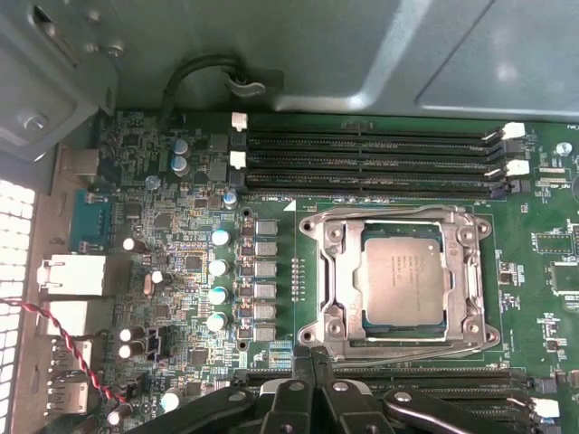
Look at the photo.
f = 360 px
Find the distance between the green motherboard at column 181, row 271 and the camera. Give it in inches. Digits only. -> 7.1
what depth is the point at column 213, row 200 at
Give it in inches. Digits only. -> 7.4
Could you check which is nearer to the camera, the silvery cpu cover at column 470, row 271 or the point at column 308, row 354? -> point at column 308, row 354
